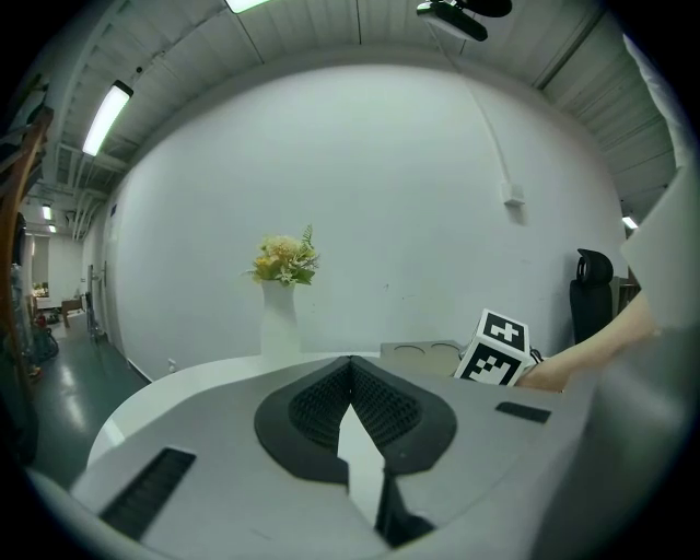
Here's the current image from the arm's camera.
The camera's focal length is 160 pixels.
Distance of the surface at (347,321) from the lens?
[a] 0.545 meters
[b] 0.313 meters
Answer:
[a]
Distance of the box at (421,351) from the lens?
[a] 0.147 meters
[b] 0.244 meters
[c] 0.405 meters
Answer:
[c]
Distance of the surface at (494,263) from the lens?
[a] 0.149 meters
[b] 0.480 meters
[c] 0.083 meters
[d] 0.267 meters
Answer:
[b]
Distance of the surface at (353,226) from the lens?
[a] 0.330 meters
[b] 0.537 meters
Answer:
[b]
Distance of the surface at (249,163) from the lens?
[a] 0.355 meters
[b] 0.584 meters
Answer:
[b]
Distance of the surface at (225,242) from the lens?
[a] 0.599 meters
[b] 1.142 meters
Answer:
[a]
